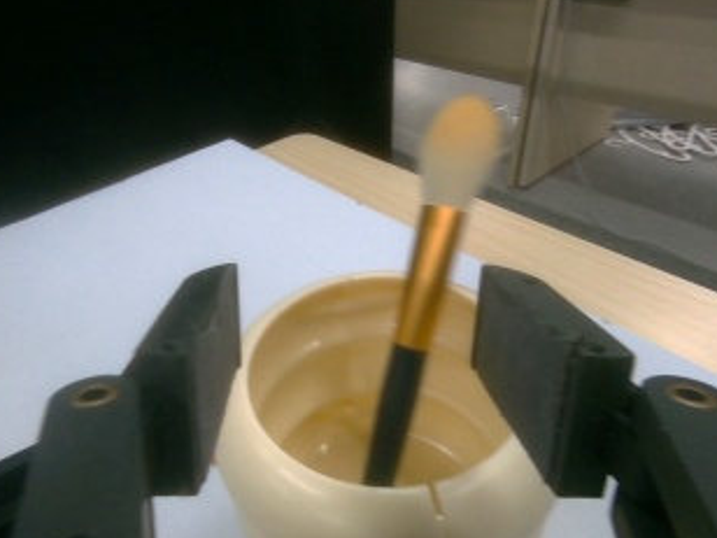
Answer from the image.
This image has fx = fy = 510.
depth reading for point [592, 85] (inches) = 57.3
depth reading for point [611, 376] (inches) = 2.9
point [483, 406] z distance from camera (inches) = 7.4
proximity winner point [71, 238] vs point [699, 87] = point [71, 238]
point [559, 373] observed depth (inches) = 3.0
estimated depth of point [133, 459] (inches) = 2.1
est. distance point [611, 376] to point [483, 406] (inches) = 4.8
